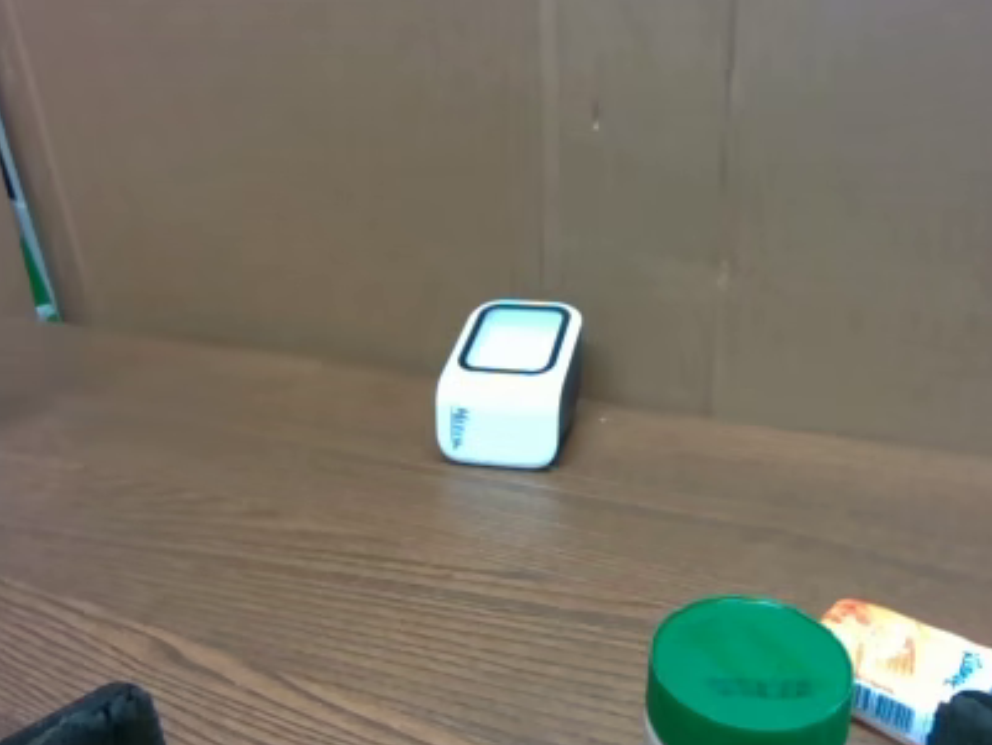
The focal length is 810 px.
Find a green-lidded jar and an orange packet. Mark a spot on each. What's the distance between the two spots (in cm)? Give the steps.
Green-lidded jar: at (750, 741), depth ~ 23.6 cm
Orange packet: at (911, 669), depth ~ 33.7 cm
Offset across the image ~ 9.3 cm
Depth offset = 33.7 - 23.6 = 10.1 cm
Distance = sqrt(offset across the image**2 + depth offset**2) = sqrt(9.3**2 + 10.1**2) = 13.7 cm
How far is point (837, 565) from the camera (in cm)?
45.0
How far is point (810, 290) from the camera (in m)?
0.575
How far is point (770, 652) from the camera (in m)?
0.263
